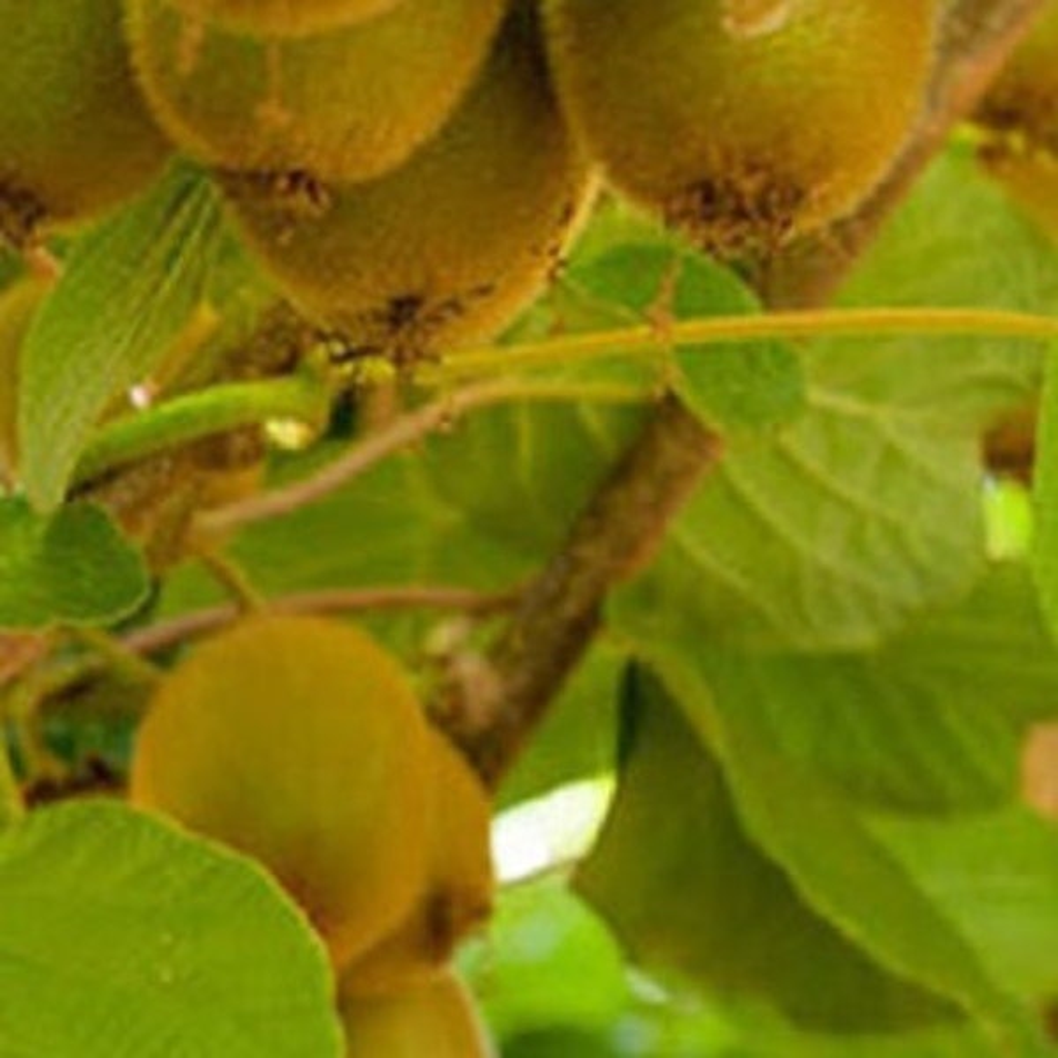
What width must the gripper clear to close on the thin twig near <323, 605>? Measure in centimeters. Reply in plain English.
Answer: Looks like 0.4 cm.
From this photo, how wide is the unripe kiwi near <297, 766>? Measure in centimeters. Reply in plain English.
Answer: roughly 5.1 cm
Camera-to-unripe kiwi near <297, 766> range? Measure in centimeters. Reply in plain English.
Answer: It's roughly 85.3 cm from the lens.
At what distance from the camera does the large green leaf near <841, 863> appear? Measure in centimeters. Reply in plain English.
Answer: I'd estimate 99.0 cm.
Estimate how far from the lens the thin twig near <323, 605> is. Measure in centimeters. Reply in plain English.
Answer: It's 99.6 cm away.
